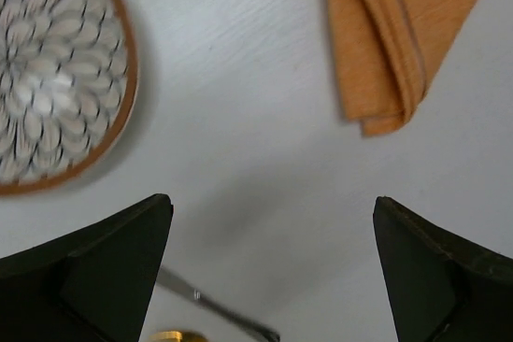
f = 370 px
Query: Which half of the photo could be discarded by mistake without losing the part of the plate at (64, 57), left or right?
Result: right
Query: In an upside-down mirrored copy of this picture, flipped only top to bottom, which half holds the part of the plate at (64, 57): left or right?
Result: left
